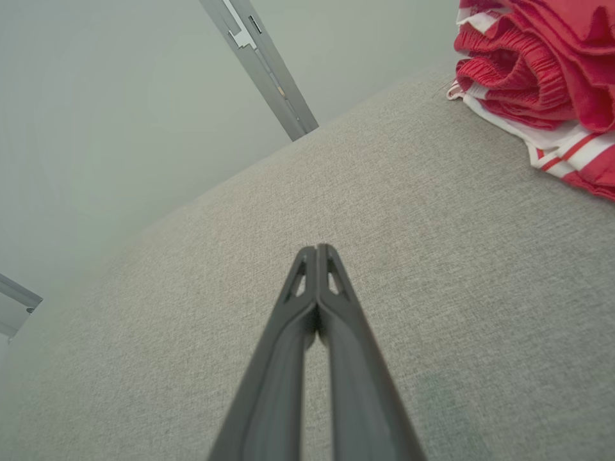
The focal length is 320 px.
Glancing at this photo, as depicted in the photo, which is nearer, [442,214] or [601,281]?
[601,281]

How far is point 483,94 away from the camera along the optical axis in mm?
236

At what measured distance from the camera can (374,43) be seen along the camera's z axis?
2.127 feet

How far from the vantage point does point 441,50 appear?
2.186 ft

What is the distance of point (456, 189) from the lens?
0.214 metres

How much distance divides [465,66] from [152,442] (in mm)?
346

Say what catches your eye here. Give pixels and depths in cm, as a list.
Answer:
- garment [587,84]: 16.3 cm

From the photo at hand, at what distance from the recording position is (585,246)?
15.4cm

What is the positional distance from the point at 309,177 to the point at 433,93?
0.501 ft

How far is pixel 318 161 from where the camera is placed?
341 millimetres

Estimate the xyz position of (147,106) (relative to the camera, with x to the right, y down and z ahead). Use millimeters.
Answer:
(-350, -272, 682)

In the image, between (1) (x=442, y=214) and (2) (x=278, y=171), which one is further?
(2) (x=278, y=171)

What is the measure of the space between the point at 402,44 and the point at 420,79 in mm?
365

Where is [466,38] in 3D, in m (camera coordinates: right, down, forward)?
(0.119, -0.144, 0.232)

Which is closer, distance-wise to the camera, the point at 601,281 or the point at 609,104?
the point at 601,281

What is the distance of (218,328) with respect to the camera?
0.243m

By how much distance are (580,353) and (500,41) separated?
18.5 cm

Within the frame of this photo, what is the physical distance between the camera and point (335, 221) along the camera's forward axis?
255 millimetres
